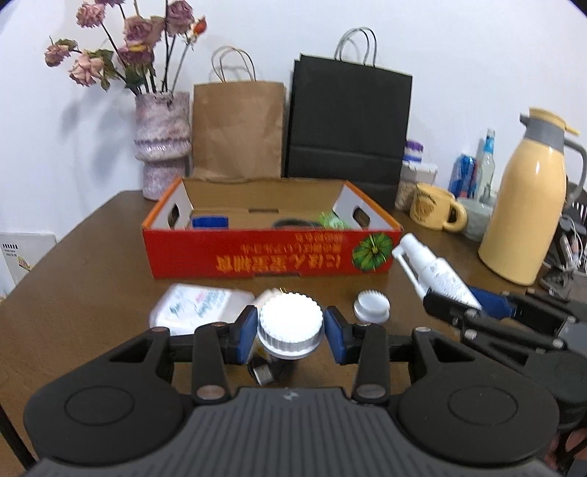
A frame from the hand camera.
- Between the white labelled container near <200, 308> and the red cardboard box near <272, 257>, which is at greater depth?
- The red cardboard box
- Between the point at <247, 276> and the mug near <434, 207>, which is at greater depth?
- The mug near <434, 207>
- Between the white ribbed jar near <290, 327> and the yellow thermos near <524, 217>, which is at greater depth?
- The yellow thermos
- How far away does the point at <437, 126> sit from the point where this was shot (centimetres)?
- 64 centimetres
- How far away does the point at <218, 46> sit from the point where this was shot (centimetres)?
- 51 centimetres
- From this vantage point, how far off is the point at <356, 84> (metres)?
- 0.49 metres
